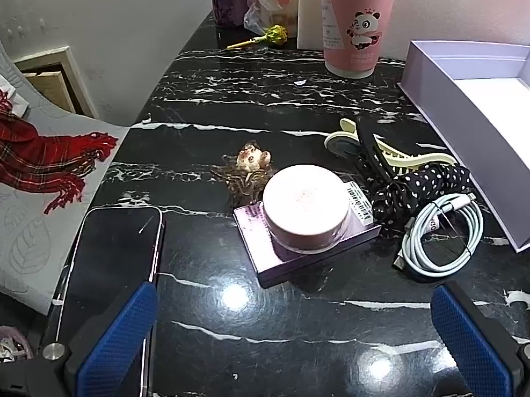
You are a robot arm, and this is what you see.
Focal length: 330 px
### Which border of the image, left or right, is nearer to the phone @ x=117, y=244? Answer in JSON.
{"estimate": "left"}

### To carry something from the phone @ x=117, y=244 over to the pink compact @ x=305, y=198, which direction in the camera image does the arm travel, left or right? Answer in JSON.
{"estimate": "right"}

